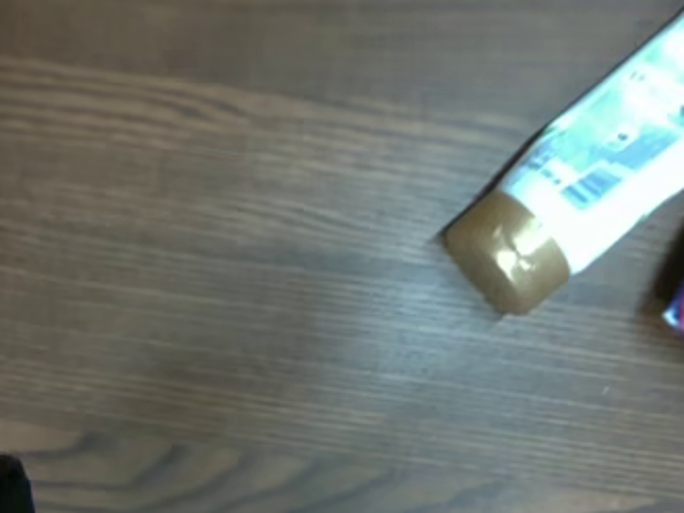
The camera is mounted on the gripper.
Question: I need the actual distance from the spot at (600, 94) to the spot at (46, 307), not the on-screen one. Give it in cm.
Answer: About 26.2 cm

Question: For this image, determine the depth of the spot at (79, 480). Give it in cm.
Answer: About 29.7 cm

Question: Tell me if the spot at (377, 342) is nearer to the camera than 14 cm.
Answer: No

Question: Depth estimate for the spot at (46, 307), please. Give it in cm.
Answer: About 30.4 cm

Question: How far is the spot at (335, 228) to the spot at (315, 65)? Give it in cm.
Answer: About 7.8 cm

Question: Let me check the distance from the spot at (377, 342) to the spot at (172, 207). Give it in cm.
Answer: About 11.1 cm

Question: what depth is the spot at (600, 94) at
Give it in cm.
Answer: About 28.7 cm

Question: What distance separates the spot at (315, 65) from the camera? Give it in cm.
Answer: About 31.5 cm

